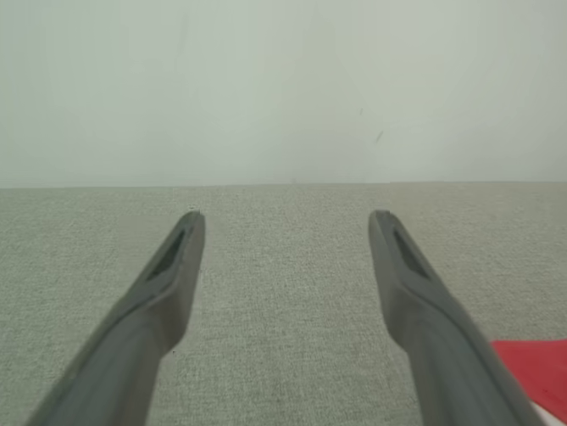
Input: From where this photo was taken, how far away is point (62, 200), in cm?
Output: 34.2cm.
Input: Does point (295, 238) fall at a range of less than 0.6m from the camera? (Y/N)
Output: Y.
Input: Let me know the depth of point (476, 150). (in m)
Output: 0.586m.
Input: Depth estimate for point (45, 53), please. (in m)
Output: 0.440m.
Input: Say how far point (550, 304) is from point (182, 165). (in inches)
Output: 16.3in.
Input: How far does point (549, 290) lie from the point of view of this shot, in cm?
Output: 26.7cm.
